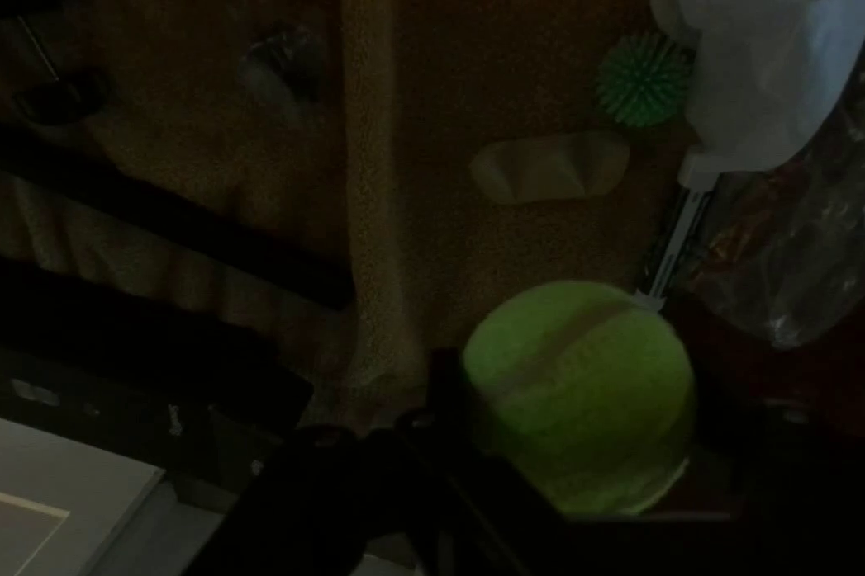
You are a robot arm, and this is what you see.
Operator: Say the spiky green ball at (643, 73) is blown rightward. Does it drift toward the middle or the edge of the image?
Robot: The edge
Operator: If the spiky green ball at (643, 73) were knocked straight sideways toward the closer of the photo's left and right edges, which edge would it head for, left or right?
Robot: Right
